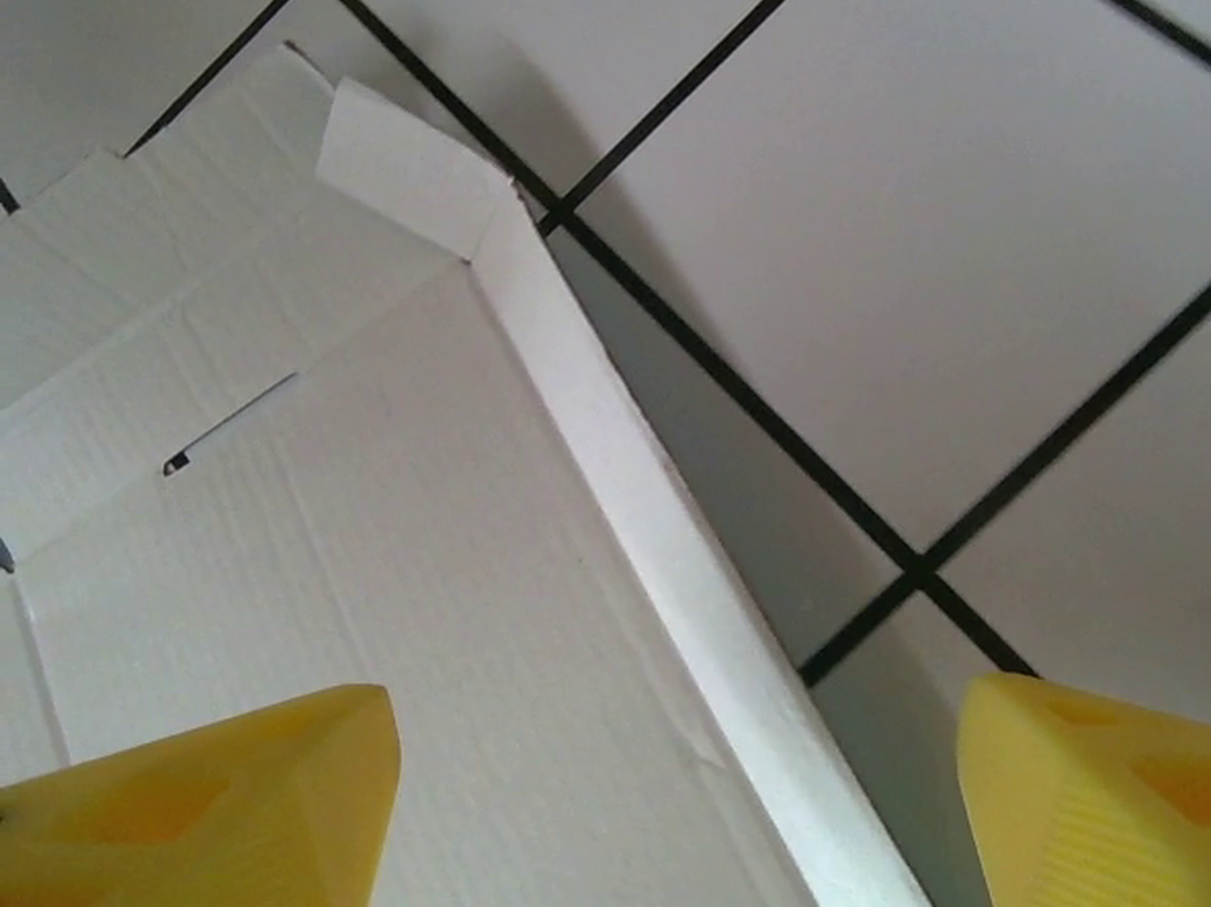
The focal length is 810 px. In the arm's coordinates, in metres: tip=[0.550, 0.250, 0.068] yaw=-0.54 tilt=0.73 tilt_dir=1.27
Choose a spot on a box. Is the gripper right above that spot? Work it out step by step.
Box: pixel (324, 441)
Going straight down, the gripper lands at: (733, 688)
Offset right in the picture: about -0.086 m
Offset up in the picture: about 0.050 m
Picture right, in the arm's axes = (cos(yaw), sin(yaw)) = (cos(-0.54), sin(-0.54)) = (0.858, -0.514)
Picture up, in the arm's axes = (-sin(yaw), cos(yaw)) = (0.514, 0.858)
Move = offset right * picture right + offset up * picture up = -0.086 * (0.858, -0.514) + 0.050 * (0.514, 0.858) = (-0.048, 0.087) m
Target = tip + move = (0.550, 0.250) + (-0.048, 0.087) = (0.502, 0.337) m
Length of the move = sqrt((-0.048)^2 + 0.087^2) = 0.099 m
Lined up (within 0.02 m)? 0.099 >= 0.02, so no
